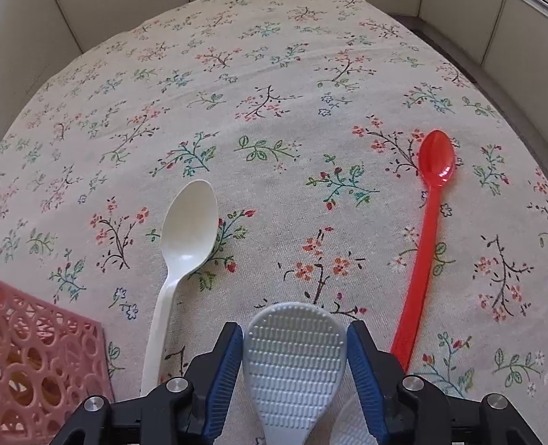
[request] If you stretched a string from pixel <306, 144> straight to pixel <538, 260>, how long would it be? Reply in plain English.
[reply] 0.184 metres or so.
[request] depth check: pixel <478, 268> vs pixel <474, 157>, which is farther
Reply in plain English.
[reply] Pixel <474, 157> is the farther one.
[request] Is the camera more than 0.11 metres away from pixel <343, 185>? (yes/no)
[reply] Yes
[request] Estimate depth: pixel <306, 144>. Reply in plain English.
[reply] 0.198 metres from the camera.
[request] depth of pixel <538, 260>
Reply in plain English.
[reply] Roughly 0.136 metres from the viewpoint.
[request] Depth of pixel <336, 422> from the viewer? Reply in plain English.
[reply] It's about 0.115 metres away.
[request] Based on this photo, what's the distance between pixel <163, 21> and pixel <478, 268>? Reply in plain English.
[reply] Straight line: 0.523 metres.
